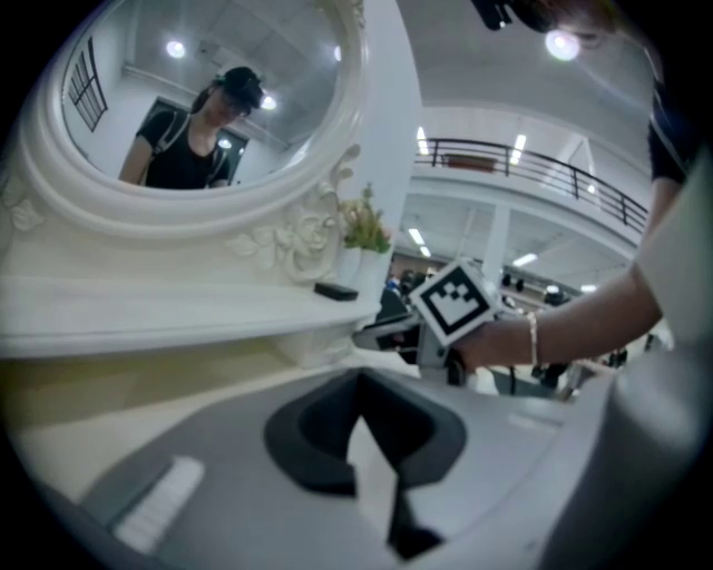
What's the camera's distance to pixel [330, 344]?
22.9 centimetres from the camera.
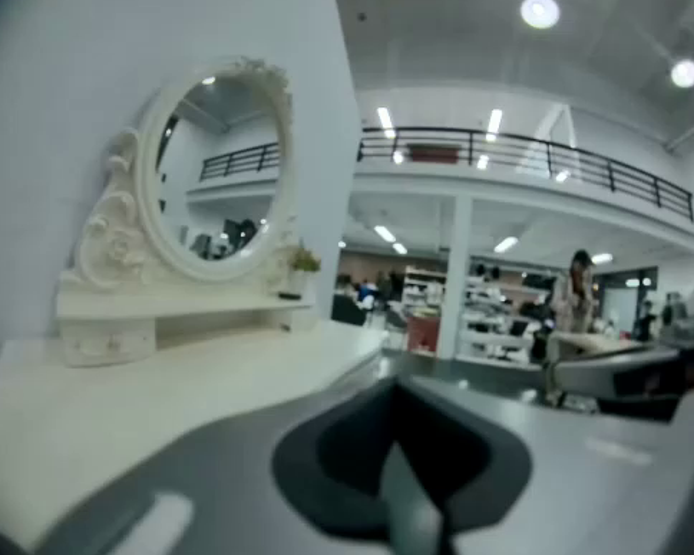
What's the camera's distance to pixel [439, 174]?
274.5 centimetres from the camera.
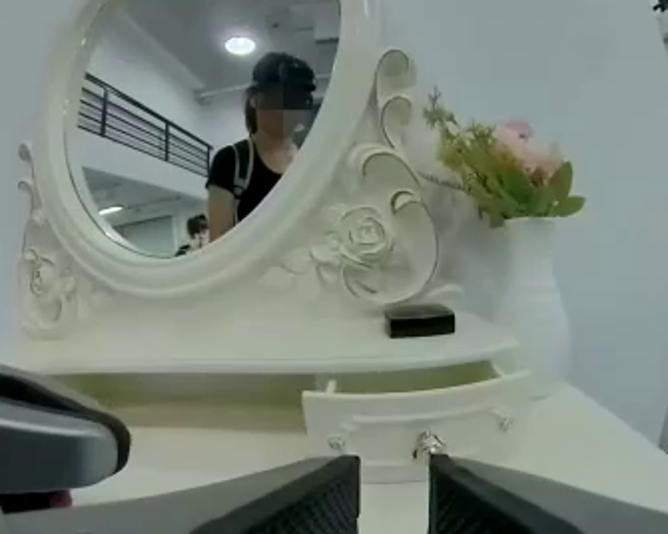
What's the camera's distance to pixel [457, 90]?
36.0 centimetres from the camera.
